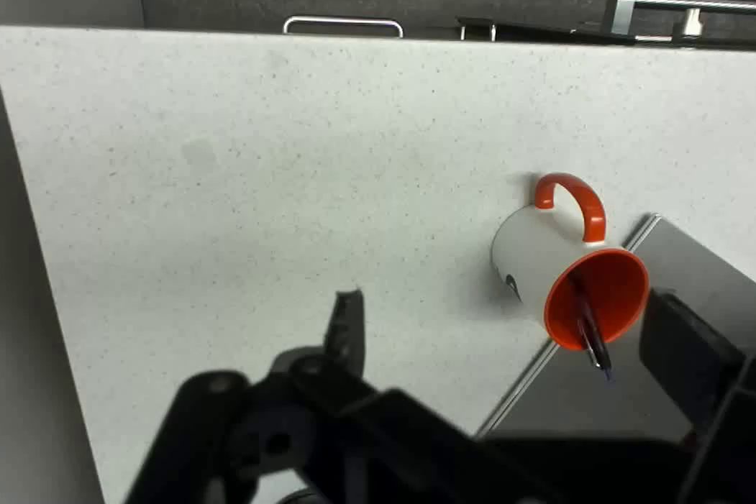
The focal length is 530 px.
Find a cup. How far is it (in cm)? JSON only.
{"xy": [552, 249], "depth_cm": 38.7}
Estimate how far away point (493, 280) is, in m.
0.47
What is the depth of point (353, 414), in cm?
9.2
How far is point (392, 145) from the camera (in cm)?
40.0
